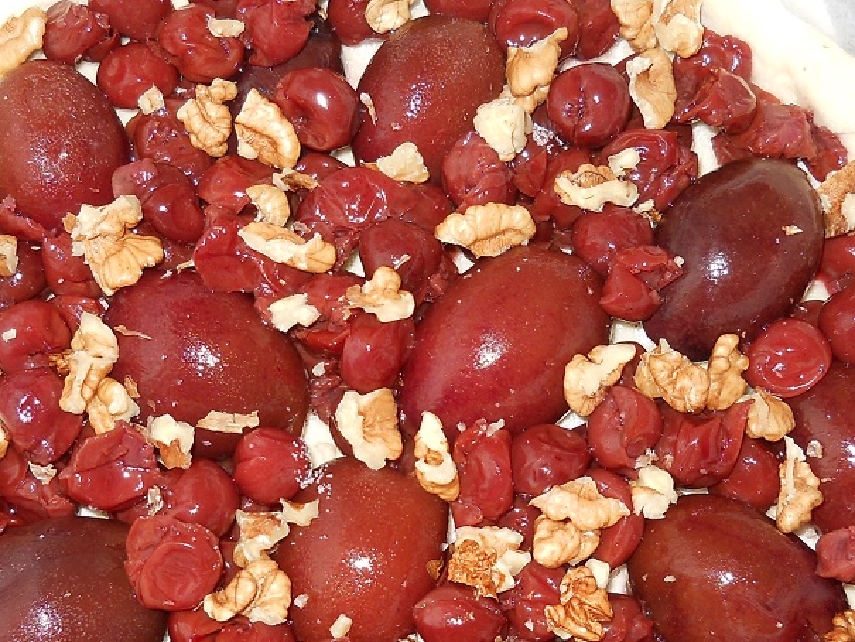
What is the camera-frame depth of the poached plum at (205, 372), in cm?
36.5
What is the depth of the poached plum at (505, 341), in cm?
36.3
